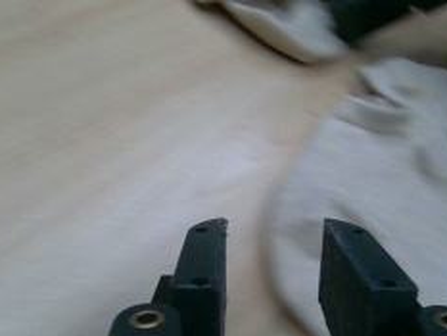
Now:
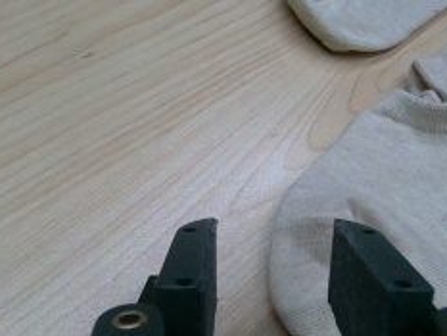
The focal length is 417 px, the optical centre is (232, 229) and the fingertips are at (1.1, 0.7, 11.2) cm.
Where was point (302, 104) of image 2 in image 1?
[265, 102]
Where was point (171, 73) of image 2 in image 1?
[143, 62]
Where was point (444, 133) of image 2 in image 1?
[393, 135]
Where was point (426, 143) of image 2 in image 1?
[381, 144]
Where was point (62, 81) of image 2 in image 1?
[32, 57]
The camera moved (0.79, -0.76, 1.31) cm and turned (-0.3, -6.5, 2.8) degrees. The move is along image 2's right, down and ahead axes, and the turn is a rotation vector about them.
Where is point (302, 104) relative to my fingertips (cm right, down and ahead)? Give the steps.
Same point in image 1: (265, 102)
Lens distortion: small, but the point shifts too little to triangulate reliably
Depth ~ 18.4 cm
Right of the camera = (x - centre x) * depth / focal length = (302 - 232) * 18.4 / 417 = 3.1 cm
Down from the camera = (y - centre y) * depth / focal length = (104 - 229) * 18.4 / 417 = -5.5 cm
From the fingertips = (right, down, depth) - fingertips = (3.1, -5.5, 18.4) - (1.1, 0.7, 11.2) = (2.0, -6.2, 7.2) cm
Would closing now pinch that exact spot? no
